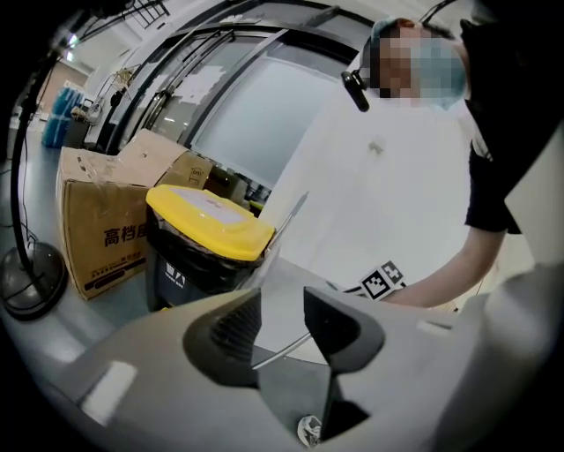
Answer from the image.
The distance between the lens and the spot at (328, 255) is 64.3cm.
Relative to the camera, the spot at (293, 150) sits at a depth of 88.2cm.
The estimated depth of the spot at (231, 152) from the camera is 90.5cm.
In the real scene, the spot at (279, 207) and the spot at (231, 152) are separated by 68.5cm, point to point.
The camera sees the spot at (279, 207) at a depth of 60.5cm.
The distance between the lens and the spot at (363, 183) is 60.0cm.
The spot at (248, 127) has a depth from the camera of 87.6cm.
